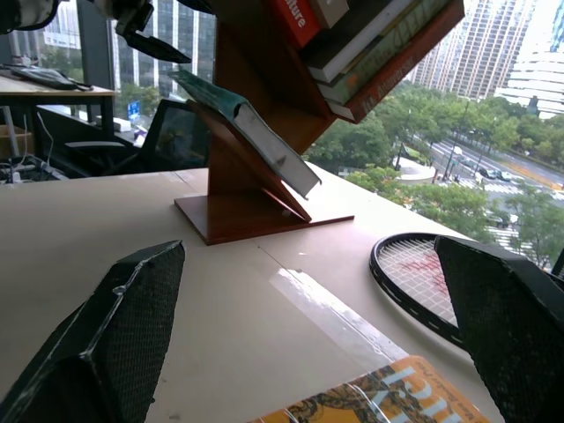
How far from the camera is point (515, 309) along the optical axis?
6.7 centimetres

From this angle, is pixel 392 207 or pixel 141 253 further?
pixel 392 207

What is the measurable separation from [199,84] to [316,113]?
0.180m

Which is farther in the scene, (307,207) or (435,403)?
(307,207)

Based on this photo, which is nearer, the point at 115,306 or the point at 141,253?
the point at 115,306

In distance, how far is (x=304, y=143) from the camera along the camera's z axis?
0.515 meters

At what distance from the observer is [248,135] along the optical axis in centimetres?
38.1

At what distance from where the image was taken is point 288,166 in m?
0.416

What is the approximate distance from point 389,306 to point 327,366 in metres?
0.122

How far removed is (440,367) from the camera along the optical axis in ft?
1.069

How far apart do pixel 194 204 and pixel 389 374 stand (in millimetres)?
415

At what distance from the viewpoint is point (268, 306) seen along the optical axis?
385 mm

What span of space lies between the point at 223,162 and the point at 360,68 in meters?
0.280

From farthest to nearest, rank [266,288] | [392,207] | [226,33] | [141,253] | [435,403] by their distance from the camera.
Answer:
1. [392,207]
2. [226,33]
3. [266,288]
4. [435,403]
5. [141,253]

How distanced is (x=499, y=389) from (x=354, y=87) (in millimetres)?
447

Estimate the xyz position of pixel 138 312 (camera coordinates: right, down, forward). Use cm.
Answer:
(-2.8, 2.1, 7.2)

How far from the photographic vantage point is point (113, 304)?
0.064 metres

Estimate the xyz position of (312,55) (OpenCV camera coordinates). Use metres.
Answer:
(0.048, -0.208, 0.467)

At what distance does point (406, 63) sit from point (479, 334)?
0.474 m

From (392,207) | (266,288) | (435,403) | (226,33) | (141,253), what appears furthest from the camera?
(392,207)

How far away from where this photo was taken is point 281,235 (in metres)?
0.534

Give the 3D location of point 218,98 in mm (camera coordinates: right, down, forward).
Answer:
(-65, -125, 389)

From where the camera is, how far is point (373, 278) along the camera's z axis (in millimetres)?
452
